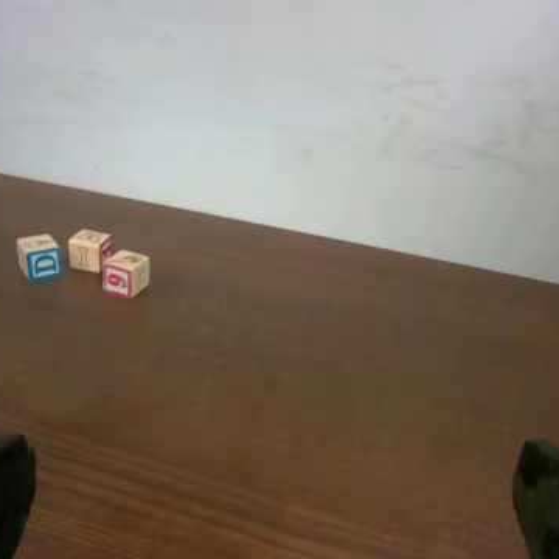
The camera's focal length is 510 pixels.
the red-lettered block near (126, 269) observed depth: 0.445 m
the red-lettered block near (126, 269) width across: 0.041 m
